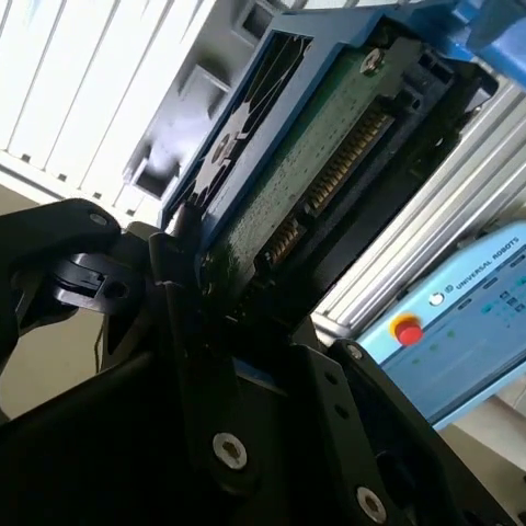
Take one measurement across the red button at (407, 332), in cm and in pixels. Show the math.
True size ≈ 3.0 cm
Edges: (396, 338), (420, 326)
Size in the image = √((420 - 396)² + (338 - 326)²) = 27 px
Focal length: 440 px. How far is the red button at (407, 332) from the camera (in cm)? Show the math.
Distance from the camera = focal length · true size / size in the image = 440 · 3.0 / 27 = 48.9 cm
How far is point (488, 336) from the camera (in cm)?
53.9
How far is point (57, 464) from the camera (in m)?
0.06
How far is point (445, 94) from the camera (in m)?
0.08
